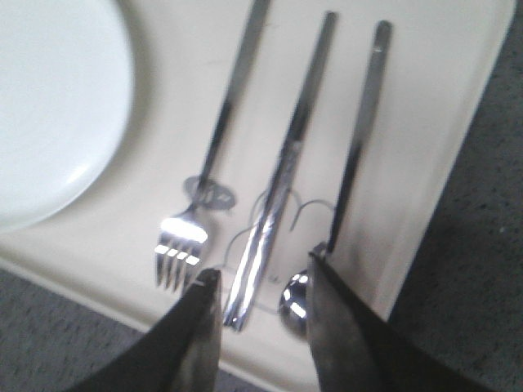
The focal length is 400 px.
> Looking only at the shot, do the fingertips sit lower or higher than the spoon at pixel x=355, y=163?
In the shot, the fingertips appear lower than the spoon at pixel x=355, y=163.
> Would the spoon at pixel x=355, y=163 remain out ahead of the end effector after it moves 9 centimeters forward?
yep
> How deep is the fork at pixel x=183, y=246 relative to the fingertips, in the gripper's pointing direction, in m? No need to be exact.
Something like 0.11 meters.
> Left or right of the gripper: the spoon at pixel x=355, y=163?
Right, no doubt.
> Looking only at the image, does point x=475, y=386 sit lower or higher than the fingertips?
Point x=475, y=386 is lower in the image.
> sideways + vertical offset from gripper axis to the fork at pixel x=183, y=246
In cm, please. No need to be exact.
Move the gripper 5 centimeters left and 4 centimeters down.
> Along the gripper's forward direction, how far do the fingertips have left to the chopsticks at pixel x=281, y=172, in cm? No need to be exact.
Approx. 12 centimeters.
